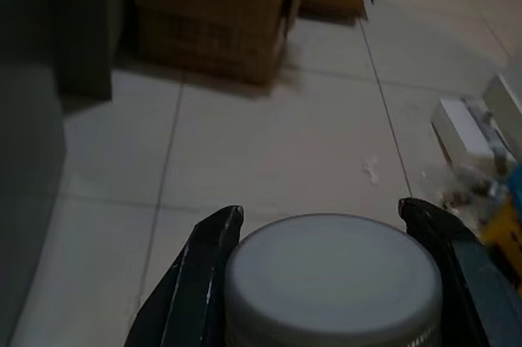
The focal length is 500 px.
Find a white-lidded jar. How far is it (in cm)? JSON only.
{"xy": [330, 304], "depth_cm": 7.1}
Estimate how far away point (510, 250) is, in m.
0.948
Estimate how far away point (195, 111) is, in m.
1.166
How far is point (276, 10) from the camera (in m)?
1.118
